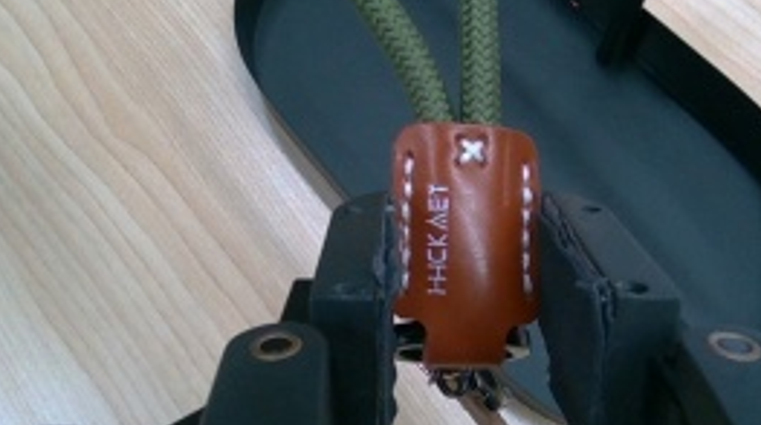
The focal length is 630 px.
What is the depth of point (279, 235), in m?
0.278
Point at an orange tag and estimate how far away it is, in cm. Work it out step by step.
Pixel: (467, 186)
Edges: (465, 125), (465, 365)
Span in the image = 365 − 125 = 240 px
Actual span ≈ 3.8 cm
Depth = focal length × actual span ÷ span in the image = 630 × 3.8 ÷ 240 = 10.0 cm
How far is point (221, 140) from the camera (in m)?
0.296
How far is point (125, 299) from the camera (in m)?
0.271
